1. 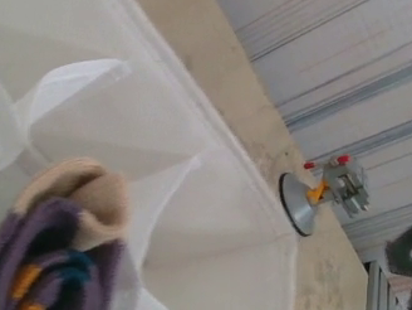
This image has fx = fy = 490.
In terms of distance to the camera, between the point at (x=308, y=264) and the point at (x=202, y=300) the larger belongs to the point at (x=308, y=264).
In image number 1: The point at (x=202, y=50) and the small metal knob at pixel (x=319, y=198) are 0.208 m apart.
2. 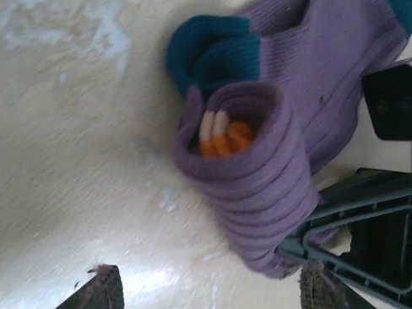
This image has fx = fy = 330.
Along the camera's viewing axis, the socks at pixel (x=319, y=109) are 0.179 m out.
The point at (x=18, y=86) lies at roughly 0.104 m from the camera.
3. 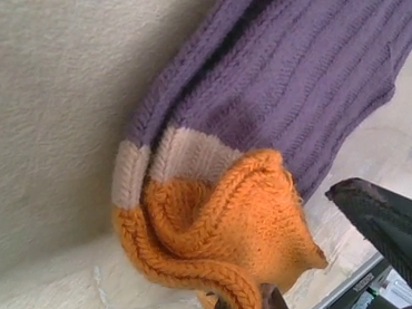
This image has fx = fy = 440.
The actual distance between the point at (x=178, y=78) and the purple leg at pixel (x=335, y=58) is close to 0.059 m.
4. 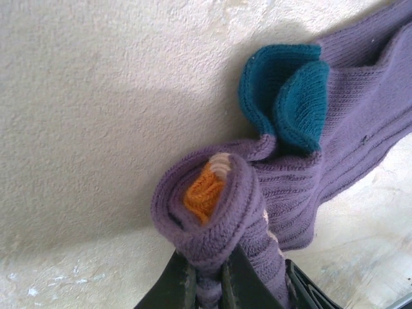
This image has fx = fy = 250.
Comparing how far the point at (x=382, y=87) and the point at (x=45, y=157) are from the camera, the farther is the point at (x=382, y=87).
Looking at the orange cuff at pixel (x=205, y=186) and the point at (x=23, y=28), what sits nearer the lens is the point at (x=23, y=28).
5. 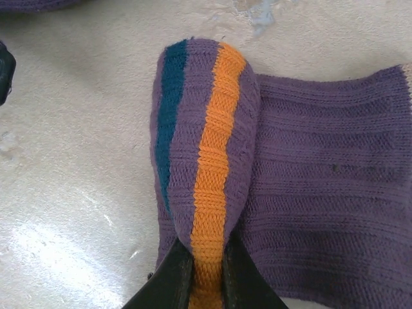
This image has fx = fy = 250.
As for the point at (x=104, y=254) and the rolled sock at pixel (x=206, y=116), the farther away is the point at (x=104, y=254).
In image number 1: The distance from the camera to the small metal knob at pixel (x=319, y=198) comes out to 0.552 m.
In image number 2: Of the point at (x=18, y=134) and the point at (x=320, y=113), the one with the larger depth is the point at (x=320, y=113).
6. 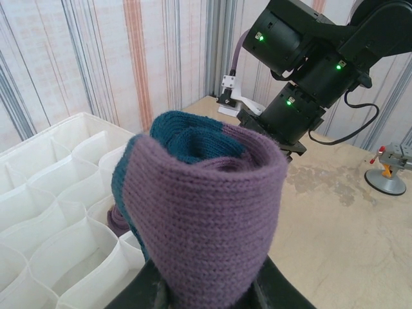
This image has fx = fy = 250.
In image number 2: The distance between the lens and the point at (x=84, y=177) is 0.118 m.
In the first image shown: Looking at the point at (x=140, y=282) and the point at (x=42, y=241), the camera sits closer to the point at (x=42, y=241).
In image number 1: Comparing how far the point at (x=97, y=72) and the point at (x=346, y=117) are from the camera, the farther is the point at (x=346, y=117).
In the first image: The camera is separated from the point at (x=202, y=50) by 0.516 m.
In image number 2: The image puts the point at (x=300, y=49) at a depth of 0.162 m.
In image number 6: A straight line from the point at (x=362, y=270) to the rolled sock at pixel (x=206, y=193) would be 0.425 m long.
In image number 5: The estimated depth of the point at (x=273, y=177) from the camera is 0.100 m.
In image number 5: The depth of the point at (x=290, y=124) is 0.104 m.
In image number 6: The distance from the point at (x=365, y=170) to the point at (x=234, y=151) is 0.568 m.
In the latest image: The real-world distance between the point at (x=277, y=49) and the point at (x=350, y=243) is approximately 0.333 m.
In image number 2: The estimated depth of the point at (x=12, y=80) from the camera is 0.103 m.
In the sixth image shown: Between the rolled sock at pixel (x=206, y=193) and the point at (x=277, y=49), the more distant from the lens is the point at (x=277, y=49).
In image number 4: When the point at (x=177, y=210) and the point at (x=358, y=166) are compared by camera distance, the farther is the point at (x=358, y=166).
